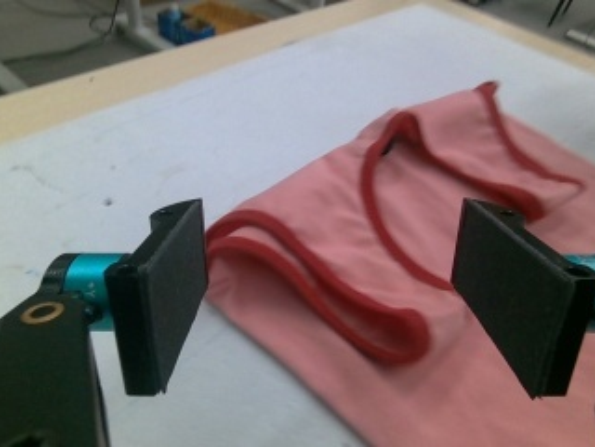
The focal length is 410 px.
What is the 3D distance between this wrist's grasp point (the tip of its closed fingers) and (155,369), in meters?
0.057

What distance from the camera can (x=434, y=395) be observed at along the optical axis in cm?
19.0

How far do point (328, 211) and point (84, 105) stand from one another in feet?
0.781

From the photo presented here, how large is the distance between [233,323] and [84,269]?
0.134 meters

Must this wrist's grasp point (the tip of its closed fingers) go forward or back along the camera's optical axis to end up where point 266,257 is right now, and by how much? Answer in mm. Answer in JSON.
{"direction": "forward", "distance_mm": 89}

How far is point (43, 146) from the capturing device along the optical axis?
275 mm

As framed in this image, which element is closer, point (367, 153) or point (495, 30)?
point (367, 153)

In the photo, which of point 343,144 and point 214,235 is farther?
point 343,144

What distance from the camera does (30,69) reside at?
149.2cm

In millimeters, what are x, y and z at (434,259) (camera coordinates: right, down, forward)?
(83, 22, 245)

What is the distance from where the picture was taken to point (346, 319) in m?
0.205

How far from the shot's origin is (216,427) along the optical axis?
171mm

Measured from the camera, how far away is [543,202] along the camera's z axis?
0.269m

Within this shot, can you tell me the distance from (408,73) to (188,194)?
0.893 feet

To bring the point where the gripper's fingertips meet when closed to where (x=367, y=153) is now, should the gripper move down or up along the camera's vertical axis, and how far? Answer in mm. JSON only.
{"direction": "up", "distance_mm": 57}

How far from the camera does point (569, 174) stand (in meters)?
0.322

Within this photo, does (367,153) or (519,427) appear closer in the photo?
(519,427)

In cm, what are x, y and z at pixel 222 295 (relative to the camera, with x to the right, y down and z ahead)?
(-3.9, 3.7, 21.0)

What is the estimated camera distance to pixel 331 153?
29.9 cm

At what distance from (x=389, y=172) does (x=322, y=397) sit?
0.171m

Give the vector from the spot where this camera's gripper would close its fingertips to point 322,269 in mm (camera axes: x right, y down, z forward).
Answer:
(4, 16, 99)

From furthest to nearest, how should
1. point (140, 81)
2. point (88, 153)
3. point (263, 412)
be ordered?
point (140, 81), point (88, 153), point (263, 412)

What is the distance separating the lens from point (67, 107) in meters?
0.339

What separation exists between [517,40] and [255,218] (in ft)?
1.673

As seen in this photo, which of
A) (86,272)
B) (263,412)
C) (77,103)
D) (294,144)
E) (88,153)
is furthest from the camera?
(77,103)

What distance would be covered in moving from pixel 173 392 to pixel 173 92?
0.819 feet

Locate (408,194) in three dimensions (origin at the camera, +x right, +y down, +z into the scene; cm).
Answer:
(7.7, -2.0, 28.2)
